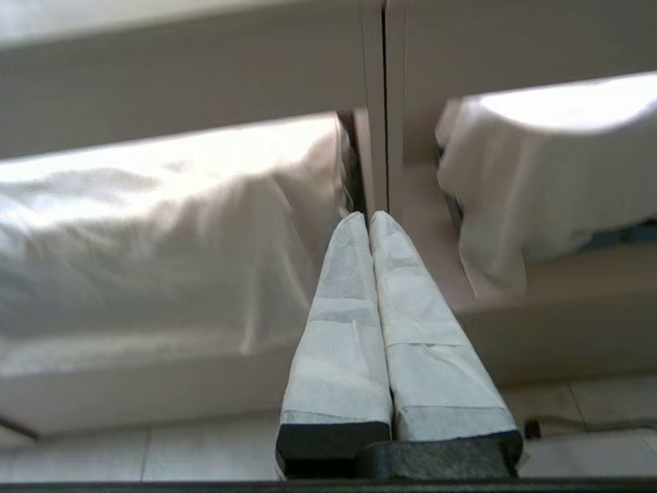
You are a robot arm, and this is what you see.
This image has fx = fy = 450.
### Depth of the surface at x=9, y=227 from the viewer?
About 26.8 inches from the camera.

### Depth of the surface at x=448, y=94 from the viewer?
About 15.4 inches from the camera.

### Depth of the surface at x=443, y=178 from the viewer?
About 28.2 inches from the camera.

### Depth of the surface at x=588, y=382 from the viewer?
About 39.4 inches from the camera.

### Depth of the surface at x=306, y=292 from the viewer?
About 26.7 inches from the camera.

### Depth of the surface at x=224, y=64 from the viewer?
About 13.8 inches from the camera.

